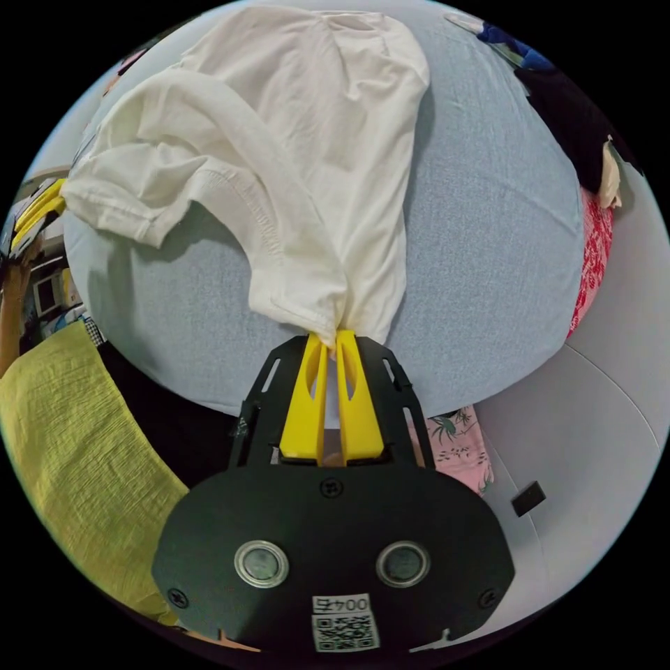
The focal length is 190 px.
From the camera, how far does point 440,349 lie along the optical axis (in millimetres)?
354

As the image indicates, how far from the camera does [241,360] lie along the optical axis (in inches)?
15.04

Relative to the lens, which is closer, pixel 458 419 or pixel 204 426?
pixel 204 426

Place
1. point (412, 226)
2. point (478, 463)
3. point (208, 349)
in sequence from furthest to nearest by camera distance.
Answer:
point (478, 463) → point (208, 349) → point (412, 226)

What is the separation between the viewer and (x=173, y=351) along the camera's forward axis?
380mm

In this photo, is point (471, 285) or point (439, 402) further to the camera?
point (439, 402)

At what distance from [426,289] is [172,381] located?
2.139 ft

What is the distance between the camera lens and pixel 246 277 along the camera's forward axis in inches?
12.15

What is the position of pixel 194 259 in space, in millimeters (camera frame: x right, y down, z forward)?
(-260, -153, 292)

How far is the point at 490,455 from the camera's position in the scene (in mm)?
1024

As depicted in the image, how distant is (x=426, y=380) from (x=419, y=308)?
0.163 meters

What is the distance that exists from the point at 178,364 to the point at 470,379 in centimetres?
71.7

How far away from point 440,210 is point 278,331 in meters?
0.354

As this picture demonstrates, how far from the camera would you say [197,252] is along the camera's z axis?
286 mm

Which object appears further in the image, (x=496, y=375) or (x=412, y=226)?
(x=496, y=375)

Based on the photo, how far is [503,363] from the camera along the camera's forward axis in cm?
36.9

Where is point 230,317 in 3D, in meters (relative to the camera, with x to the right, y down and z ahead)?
(-0.196, -0.047, 0.341)

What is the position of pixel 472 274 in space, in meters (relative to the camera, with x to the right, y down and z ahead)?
(0.255, -0.122, 0.290)

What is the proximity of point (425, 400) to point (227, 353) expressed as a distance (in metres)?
0.455

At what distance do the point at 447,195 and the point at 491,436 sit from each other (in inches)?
63.58

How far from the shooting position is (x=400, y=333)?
0.343 m

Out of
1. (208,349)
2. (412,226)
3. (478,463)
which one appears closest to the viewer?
(412,226)

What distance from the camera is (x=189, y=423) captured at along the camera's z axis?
1.248 feet
